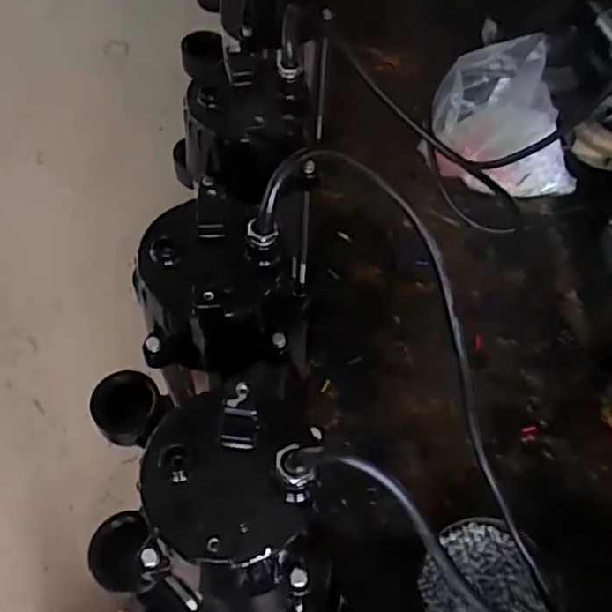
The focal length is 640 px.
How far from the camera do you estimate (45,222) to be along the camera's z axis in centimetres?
187.8

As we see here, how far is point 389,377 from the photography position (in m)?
0.592

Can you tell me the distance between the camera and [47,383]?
144.9 centimetres

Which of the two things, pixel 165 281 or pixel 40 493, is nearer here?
pixel 165 281

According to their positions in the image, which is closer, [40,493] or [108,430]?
[108,430]

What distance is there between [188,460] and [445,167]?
1.586ft

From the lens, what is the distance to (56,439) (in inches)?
53.94

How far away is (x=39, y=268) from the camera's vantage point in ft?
5.973

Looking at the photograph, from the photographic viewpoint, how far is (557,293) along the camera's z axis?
64.3 cm

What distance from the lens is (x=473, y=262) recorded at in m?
0.675

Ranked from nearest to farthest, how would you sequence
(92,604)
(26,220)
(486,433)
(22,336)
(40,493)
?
(486,433) → (92,604) → (40,493) → (22,336) → (26,220)

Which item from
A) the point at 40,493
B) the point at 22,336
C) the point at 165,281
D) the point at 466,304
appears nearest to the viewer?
the point at 165,281

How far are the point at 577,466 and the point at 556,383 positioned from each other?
0.074 meters

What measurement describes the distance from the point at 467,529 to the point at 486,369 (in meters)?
0.152

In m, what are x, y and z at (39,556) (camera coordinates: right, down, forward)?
(-0.537, 0.504, 1.280)

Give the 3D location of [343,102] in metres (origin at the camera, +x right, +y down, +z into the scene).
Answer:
(0.041, -0.220, 0.688)

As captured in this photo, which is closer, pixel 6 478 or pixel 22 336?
pixel 6 478

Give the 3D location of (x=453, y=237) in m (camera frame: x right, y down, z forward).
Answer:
(0.159, -0.074, 0.687)

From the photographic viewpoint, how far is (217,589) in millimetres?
437

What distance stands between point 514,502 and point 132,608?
0.873 m

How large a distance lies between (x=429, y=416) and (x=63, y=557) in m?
0.988

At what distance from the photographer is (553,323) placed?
2.048 ft

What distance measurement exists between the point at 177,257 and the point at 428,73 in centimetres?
49.9
